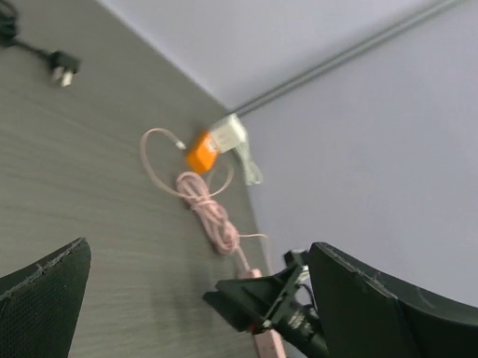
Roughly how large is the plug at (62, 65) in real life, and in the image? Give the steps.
Physical span ~ 4.1 cm
Edges: (55, 80), (68, 54)
Span in the image = sqrt((68 - 55)**2 + (80 - 54)**2) = 29 px
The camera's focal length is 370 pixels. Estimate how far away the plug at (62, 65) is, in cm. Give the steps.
Distance from the camera = focal length * physical span / span in the image = 370 * 4.1 / 29 = 52.3 cm
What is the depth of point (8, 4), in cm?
47.1
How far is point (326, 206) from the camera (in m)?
0.930
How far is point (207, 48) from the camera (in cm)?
88.0
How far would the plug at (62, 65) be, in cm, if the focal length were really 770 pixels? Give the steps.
Distance from the camera = focal length * physical span / span in the image = 770 * 4.1 / 29 = 108.9 cm
